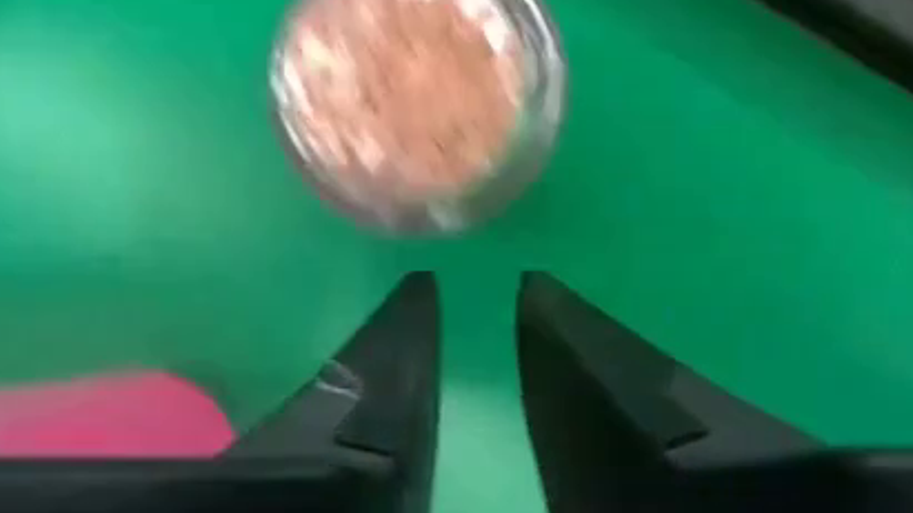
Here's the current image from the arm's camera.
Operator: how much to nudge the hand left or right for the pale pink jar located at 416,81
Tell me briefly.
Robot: Maybe 0.011m to the left.
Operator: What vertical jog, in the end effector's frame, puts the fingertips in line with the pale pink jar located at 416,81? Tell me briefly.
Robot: 0.039m up in the wrist view.
